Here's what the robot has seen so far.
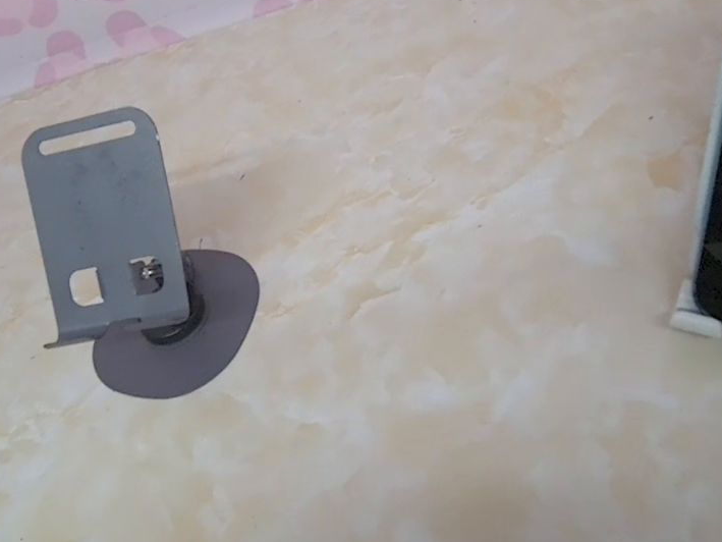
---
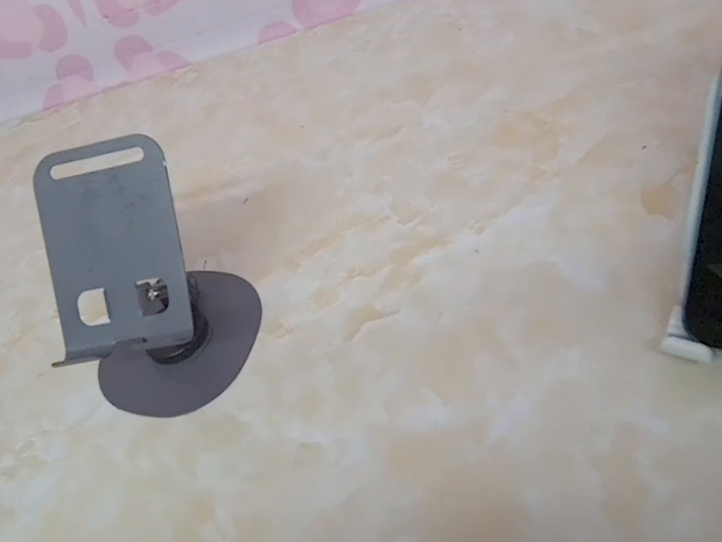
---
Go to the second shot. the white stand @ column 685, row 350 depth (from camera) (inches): 10.2
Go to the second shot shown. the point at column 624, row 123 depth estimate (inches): 14.2
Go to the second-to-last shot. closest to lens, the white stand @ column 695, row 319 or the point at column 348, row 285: white stand @ column 695, row 319
